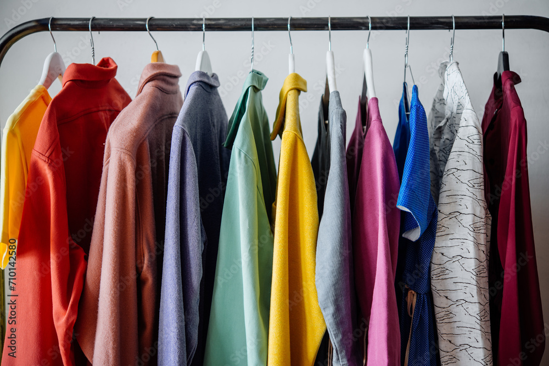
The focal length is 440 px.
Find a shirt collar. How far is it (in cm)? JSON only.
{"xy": [239, 110], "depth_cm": 90.3}
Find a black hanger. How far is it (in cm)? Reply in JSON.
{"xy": [502, 56], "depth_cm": 96.9}
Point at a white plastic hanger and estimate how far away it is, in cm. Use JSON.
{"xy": [369, 65], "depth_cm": 92.9}
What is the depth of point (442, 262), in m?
0.84
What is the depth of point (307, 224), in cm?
81.8
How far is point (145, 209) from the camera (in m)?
0.81
